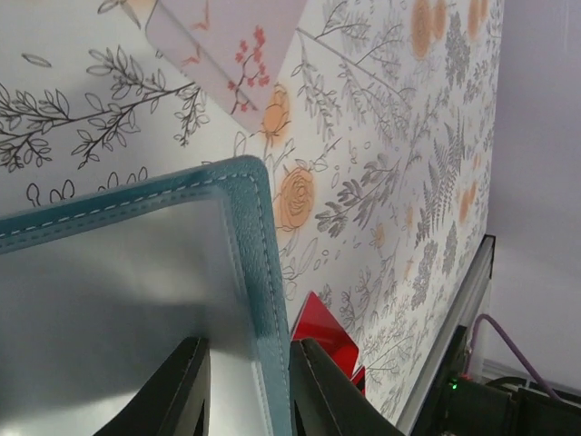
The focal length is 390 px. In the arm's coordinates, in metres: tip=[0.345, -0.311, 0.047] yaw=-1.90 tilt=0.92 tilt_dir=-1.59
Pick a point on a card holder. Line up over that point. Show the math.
Card holder: pixel (29, 309)
Spot straight below the gripper: (206, 339)
Offset right in the picture: about -0.036 m
Offset up in the picture: about 0.015 m
Picture right, in the arm's axes = (cos(yaw), sin(yaw)) = (cos(-1.90), sin(-1.90)) = (-0.323, -0.946)
Picture up, in the arm's axes = (-sin(yaw), cos(yaw)) = (0.946, -0.323)
Move = offset right * picture right + offset up * picture up = -0.036 * (-0.323, -0.946) + 0.015 * (0.946, -0.323) = (0.026, 0.029) m
Target = tip + move = (0.345, -0.311) + (0.026, 0.029) = (0.371, -0.282) m
Distance to move = sqrt(0.026^2 + 0.029^2) = 0.039 m
Lined up already (within 0.02 m)? 0.039 >= 0.02, so no
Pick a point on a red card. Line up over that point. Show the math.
Red card: pixel (318, 326)
Spot straight below the gripper: (206, 339)
Offset right in the picture: about 0.099 m
Offset up in the picture: about -0.041 m, after correcting for the viewing angle (in raw pixels, the point is above the landing spot)
Picture right, in the arm's axes = (cos(yaw), sin(yaw)) = (cos(-1.90), sin(-1.90)) = (-0.323, -0.946)
Picture up, in the arm's axes = (-sin(yaw), cos(yaw)) = (0.946, -0.323)
Move = offset right * picture right + offset up * picture up = 0.099 * (-0.323, -0.946) + (-0.041) * (0.946, -0.323) = (-0.071, -0.080) m
Target = tip + move = (0.345, -0.311) + (-0.071, -0.080) = (0.274, -0.391) m
Distance to move = sqrt((-0.071)^2 + (-0.080)^2) = 0.107 m
Lined up already (within 0.02 m)? 0.107 >= 0.02, so no
